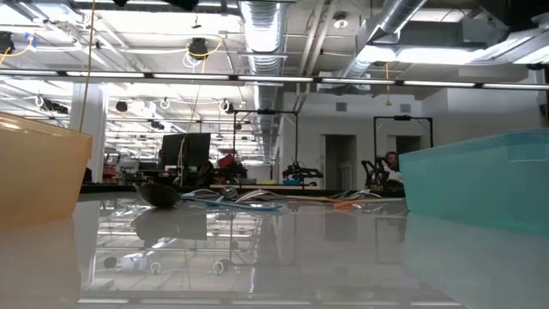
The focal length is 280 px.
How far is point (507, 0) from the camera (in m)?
0.176
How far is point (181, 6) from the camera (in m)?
0.414
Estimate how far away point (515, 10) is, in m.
0.183
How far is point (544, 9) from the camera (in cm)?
18.3
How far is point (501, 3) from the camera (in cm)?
18.1
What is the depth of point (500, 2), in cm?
18.2
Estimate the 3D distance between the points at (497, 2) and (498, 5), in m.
0.002
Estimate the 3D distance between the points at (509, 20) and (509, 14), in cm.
0.9
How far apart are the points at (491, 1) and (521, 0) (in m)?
0.016
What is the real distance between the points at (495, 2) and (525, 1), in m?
0.016
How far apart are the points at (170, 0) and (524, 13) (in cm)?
40.4
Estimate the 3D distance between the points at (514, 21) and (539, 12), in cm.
1.6
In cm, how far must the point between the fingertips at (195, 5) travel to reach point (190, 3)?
0.9
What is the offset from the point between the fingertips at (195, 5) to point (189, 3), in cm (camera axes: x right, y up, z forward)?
-0.9, 0.3, 0.1
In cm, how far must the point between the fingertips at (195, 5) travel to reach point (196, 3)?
1.2
